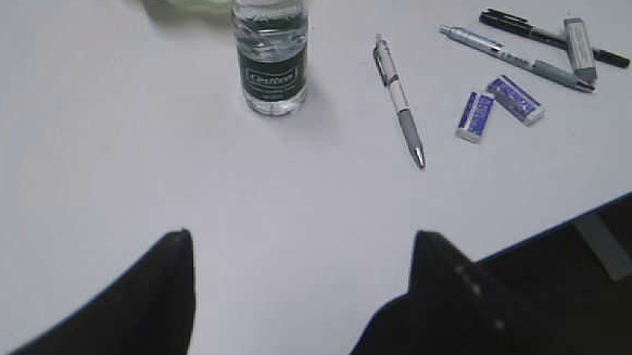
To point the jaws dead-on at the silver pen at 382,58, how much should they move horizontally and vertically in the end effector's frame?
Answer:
right 84 mm; down 47 mm
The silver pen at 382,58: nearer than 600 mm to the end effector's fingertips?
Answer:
yes
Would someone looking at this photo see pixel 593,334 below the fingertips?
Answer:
yes
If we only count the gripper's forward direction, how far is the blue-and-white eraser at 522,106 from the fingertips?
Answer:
around 341 mm
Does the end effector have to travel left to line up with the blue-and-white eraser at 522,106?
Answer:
no
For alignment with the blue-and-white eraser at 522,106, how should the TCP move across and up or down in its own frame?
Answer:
right 198 mm; down 77 mm
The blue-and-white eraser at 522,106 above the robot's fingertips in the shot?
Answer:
yes
